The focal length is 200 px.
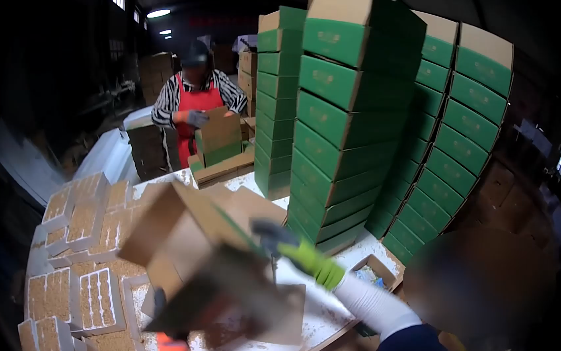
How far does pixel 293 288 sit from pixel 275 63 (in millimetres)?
800

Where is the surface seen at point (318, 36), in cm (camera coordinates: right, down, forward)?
(8.3, -30.7, 36.5)

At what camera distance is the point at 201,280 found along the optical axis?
25.3 cm

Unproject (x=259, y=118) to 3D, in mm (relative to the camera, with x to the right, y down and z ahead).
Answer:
(-93, -259, 887)

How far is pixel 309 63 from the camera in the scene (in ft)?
1.423

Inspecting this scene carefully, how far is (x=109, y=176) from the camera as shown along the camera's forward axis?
1877mm

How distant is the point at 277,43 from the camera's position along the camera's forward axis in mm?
596

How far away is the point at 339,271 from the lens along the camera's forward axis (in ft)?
1.046

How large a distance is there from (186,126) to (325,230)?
3.385ft

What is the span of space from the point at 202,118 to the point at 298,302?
100.9 centimetres

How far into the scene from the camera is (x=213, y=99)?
3.657 ft

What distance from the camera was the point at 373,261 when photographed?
2.155 ft

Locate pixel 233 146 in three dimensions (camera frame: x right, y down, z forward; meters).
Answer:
(-0.271, -0.168, 1.153)

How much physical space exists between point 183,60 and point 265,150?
0.668 metres

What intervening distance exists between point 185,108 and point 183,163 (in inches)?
15.41

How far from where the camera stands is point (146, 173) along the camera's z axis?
2111mm

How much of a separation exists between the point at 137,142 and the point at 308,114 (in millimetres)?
2166

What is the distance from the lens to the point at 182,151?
1226 mm
